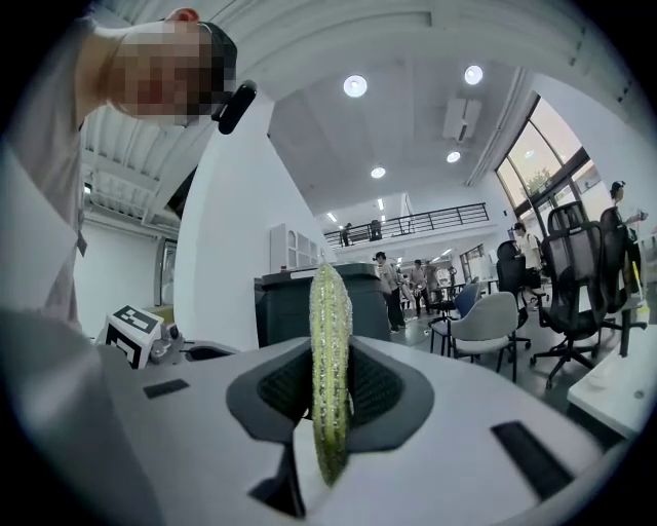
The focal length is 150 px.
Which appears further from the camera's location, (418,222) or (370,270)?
(418,222)

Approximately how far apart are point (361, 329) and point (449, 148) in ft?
19.845

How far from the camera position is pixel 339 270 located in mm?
518

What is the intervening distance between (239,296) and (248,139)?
762mm

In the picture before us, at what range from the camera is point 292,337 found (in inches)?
22.51

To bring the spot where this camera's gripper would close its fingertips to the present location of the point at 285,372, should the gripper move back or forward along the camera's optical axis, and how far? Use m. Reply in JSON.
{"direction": "back", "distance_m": 0.044}

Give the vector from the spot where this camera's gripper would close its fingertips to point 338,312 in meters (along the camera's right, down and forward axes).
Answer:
(0.010, -0.025, -0.025)

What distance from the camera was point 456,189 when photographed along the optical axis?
4.606 metres

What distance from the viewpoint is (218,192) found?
1.515 feet

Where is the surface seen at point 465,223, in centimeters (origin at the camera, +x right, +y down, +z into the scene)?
(475.8, -134.3, 445.9)

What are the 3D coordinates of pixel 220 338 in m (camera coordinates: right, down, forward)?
(-0.351, 0.243, 0.397)

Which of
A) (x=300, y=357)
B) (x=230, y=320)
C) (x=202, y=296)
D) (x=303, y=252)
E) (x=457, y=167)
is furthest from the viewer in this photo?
(x=457, y=167)

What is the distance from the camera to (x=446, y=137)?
3207mm

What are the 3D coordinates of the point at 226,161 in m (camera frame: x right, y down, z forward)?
(-0.427, -0.401, 0.493)

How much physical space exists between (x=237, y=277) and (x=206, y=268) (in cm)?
12.0

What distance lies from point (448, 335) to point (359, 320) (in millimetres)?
977

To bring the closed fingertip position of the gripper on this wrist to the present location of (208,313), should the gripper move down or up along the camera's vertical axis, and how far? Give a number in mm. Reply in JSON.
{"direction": "down", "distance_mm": 106}

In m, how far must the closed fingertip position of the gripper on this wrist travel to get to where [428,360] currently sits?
0.071

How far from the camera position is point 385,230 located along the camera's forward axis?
593.1cm

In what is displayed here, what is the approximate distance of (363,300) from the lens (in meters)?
0.560

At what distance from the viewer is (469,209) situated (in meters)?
4.391

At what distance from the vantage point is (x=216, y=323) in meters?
0.398

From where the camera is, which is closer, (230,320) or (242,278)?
(230,320)

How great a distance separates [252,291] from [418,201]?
650.9 cm

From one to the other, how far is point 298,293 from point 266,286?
0.433 feet

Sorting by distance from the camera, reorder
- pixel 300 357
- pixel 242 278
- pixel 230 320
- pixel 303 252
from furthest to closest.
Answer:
pixel 303 252 → pixel 242 278 → pixel 230 320 → pixel 300 357
